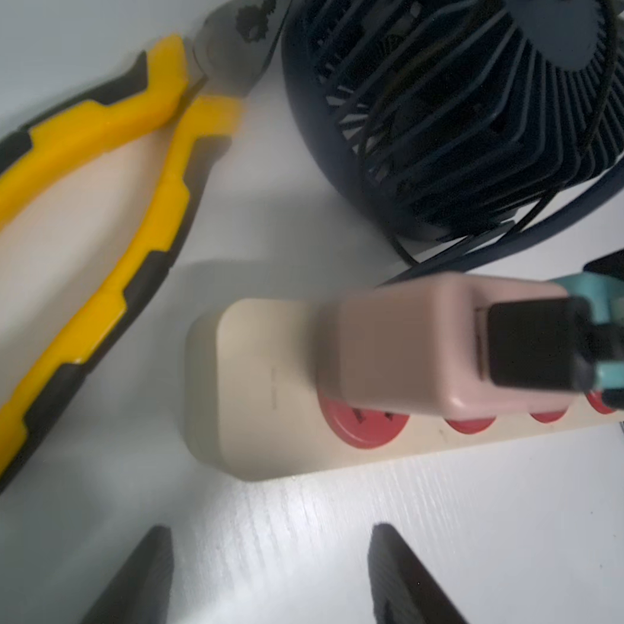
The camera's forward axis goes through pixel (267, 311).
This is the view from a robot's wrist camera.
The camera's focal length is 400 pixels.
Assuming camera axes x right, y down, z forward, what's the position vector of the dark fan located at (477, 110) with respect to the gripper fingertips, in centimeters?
[6.1, -10.6, 2.1]

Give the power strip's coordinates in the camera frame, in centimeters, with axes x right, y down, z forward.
[-0.2, 2.9, 10.4]

